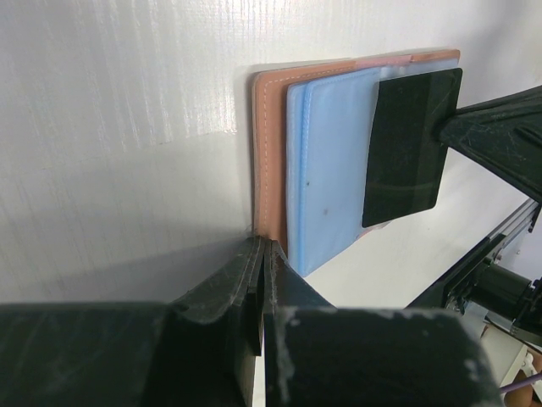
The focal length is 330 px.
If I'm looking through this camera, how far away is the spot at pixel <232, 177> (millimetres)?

127 mm or so.

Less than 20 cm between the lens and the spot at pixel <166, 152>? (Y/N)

Y

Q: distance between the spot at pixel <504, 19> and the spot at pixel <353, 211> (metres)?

Around 0.187 m, point to point.

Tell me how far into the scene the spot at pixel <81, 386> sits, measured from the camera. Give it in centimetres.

Maybe 3.0 cm.

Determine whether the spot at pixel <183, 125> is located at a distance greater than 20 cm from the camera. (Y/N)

N

